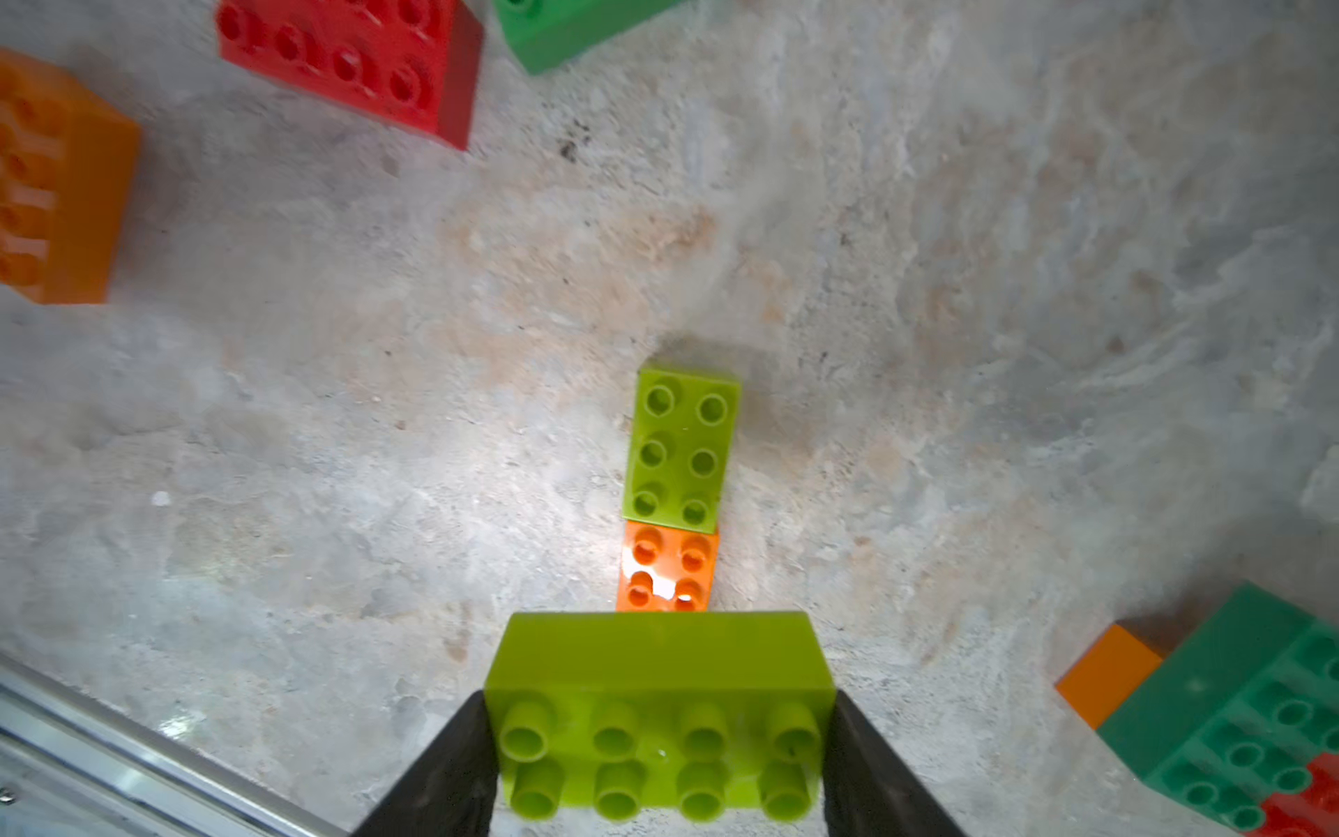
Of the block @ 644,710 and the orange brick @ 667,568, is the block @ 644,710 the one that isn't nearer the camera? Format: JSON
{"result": "no"}
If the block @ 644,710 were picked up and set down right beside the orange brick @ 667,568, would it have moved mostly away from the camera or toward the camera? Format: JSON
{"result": "away from the camera"}
